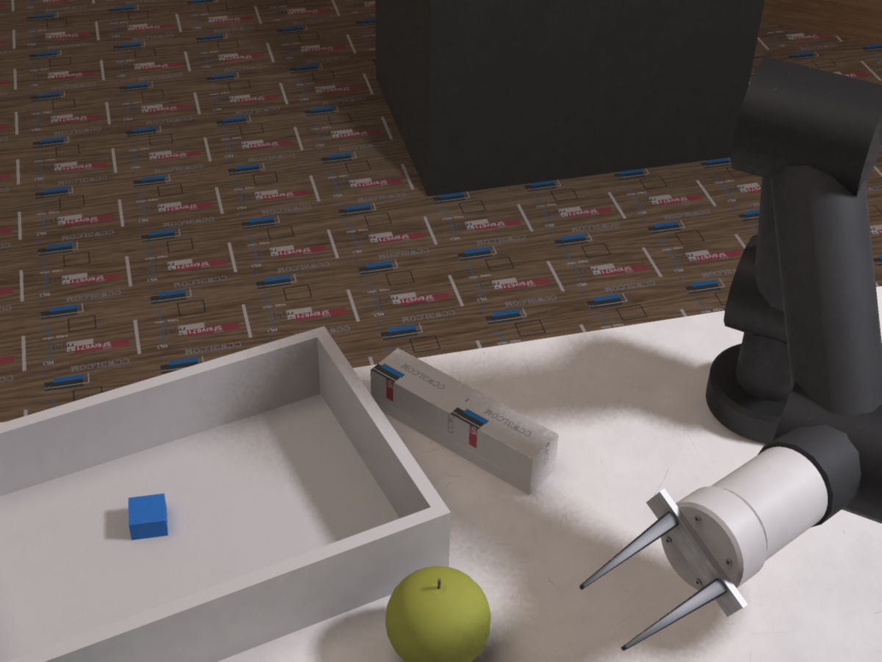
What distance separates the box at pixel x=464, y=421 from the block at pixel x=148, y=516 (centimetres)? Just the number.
28.9
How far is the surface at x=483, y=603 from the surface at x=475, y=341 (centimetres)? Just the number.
176.3
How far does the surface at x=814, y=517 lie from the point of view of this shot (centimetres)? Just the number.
93.8
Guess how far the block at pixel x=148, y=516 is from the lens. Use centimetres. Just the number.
114.7
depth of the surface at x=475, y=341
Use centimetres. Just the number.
278.9
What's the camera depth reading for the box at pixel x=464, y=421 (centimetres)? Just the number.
120.8
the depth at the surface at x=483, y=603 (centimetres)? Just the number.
103.7
